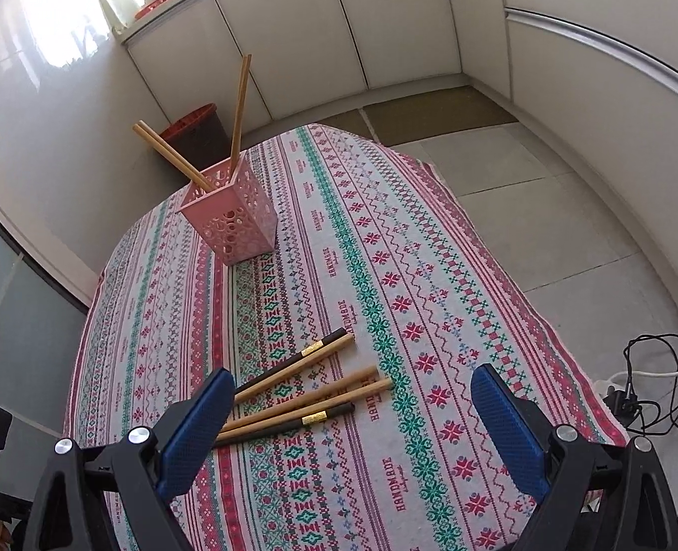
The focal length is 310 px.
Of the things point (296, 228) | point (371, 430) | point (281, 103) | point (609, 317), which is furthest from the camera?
point (281, 103)

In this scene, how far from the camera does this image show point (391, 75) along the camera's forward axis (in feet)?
3.365

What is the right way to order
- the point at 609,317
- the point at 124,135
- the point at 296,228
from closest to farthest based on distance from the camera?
the point at 296,228, the point at 609,317, the point at 124,135

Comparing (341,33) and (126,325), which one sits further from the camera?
(341,33)

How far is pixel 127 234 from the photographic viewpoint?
1.839 feet

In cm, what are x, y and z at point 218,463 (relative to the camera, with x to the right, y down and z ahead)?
(-10.7, 16.1, 21.8)

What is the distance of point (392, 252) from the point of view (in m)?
0.297

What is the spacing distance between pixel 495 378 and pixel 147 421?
0.338m

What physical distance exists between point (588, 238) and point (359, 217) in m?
0.536

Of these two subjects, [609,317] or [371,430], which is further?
[609,317]

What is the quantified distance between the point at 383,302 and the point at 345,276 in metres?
0.050

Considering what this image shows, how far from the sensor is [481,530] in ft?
0.437

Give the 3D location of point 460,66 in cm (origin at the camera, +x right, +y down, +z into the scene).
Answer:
(48.1, -86.1, 98.3)

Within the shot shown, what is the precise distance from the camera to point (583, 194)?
1.878 ft

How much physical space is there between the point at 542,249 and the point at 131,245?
83.4cm

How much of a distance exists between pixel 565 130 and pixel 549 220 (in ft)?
0.865

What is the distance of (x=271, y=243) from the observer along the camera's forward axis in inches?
13.71

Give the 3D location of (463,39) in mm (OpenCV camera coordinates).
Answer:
(453, -899, 841)

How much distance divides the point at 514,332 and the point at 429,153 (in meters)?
0.746

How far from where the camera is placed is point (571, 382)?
178 mm

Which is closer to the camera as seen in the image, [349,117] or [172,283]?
[172,283]

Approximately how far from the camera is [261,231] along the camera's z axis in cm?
33.1

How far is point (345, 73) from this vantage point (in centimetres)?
101.0
